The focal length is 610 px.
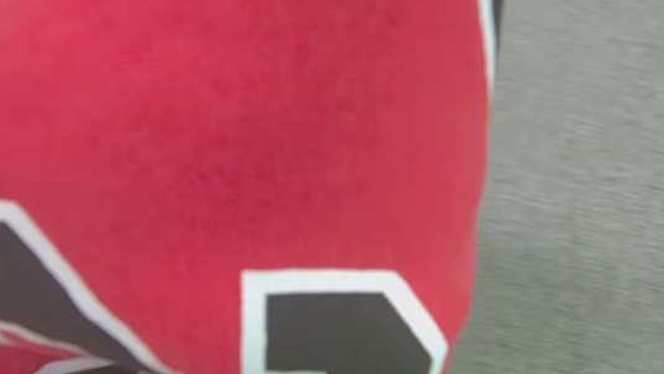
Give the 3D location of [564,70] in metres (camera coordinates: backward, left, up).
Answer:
(-0.215, -0.080, 0.040)

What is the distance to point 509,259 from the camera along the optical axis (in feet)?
0.637

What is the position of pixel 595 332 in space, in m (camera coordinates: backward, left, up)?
(-0.193, -0.083, -0.046)

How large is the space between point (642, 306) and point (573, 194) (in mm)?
42

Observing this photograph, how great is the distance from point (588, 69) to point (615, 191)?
0.044m

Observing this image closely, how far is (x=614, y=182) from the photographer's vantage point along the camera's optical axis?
20.7 cm

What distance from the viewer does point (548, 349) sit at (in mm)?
189

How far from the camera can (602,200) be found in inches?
8.04

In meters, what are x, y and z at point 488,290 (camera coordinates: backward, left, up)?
(-0.190, -0.048, -0.032)

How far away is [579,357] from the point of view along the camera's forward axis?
0.190 metres

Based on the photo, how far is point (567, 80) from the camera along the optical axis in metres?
0.214

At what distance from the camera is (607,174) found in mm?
207

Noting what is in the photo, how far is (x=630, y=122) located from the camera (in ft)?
0.701

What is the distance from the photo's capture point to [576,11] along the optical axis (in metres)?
0.223
